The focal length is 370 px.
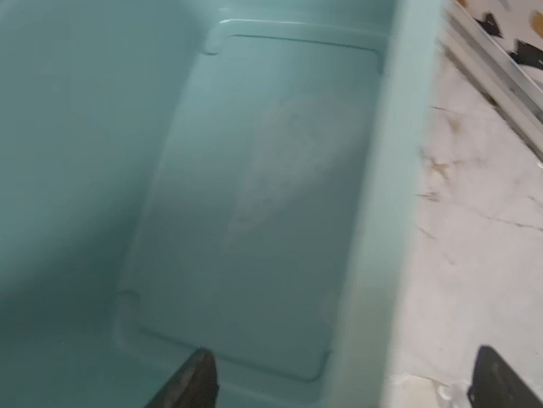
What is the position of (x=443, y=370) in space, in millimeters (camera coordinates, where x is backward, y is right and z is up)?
(-231, 110, -98)

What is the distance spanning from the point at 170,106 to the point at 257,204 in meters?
0.11

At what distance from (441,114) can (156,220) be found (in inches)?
9.34

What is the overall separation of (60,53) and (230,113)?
120 millimetres

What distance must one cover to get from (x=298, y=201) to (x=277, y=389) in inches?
4.67

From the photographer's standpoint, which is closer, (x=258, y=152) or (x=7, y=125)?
(x=7, y=125)

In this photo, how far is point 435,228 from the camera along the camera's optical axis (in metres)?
0.25

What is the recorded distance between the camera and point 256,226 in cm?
29.4

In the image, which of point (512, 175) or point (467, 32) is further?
point (467, 32)

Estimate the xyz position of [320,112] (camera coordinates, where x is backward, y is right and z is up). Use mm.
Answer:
(-292, 40, 69)

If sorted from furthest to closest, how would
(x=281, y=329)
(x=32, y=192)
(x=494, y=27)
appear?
(x=494, y=27), (x=281, y=329), (x=32, y=192)

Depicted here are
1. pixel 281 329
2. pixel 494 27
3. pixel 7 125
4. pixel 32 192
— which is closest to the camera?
pixel 7 125

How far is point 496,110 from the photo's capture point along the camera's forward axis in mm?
244

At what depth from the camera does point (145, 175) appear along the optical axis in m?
0.32

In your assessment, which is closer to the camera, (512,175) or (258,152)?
(512,175)

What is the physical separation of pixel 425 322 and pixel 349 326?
0.562ft

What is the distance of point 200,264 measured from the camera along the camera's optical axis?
30.3 centimetres

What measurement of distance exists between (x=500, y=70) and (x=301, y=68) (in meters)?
0.18

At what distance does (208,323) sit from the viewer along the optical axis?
0.959 feet

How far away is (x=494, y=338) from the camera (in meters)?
0.22

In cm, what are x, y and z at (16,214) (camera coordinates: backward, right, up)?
(-24.3, -14.0, -0.3)

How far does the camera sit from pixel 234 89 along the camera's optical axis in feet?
1.06

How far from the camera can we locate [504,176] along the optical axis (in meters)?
0.23
